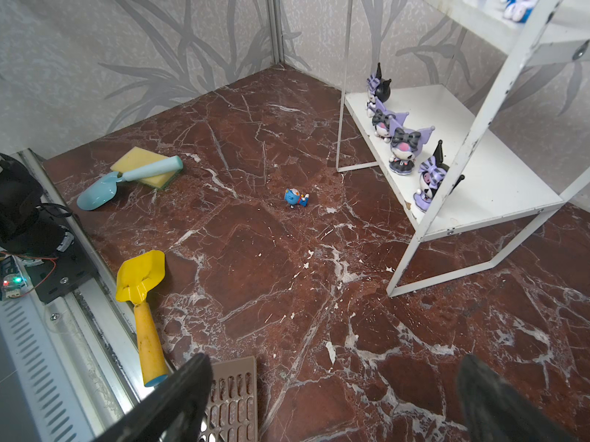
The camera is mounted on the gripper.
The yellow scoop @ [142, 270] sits 409 millimetres from the gripper's fingertips.
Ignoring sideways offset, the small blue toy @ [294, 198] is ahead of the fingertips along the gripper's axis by 392 millimetres.
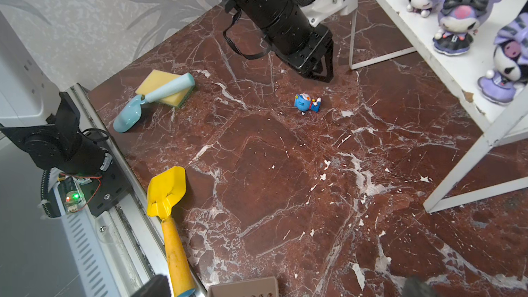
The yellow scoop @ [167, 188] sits 336 millimetres from the gripper's fingertips.
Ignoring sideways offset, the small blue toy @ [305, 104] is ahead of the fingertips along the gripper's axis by 347 millimetres.
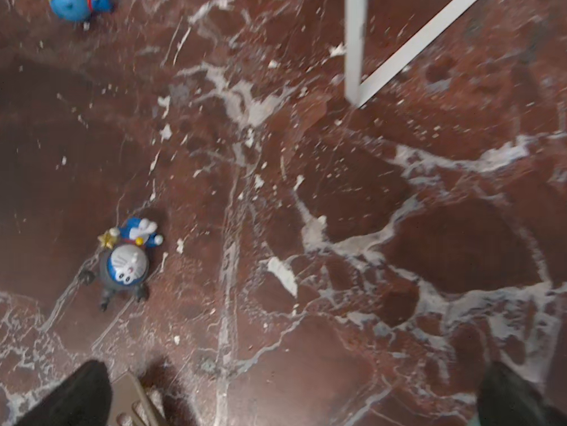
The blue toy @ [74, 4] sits 324 millimetres from the gripper's fingertips.
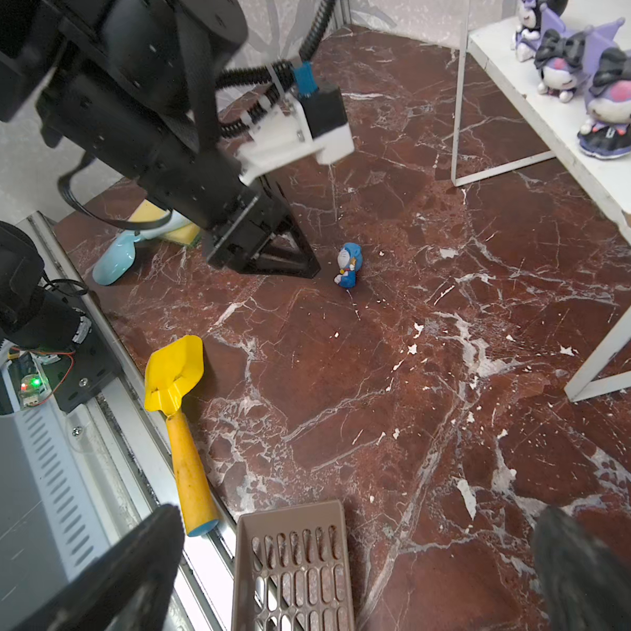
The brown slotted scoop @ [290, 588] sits 238 millimetres from the gripper's fingertips.
